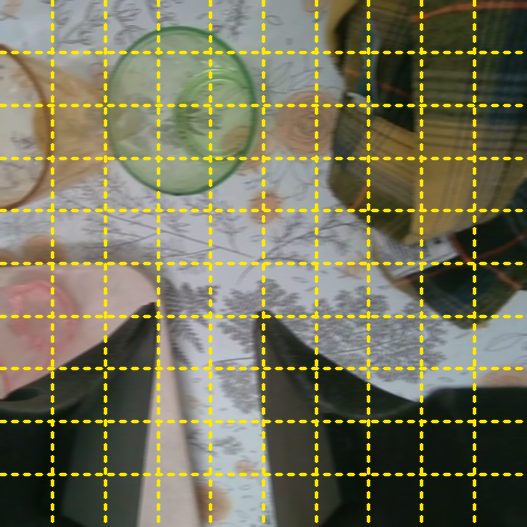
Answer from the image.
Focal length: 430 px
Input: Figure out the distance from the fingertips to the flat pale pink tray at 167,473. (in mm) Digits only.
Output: 260
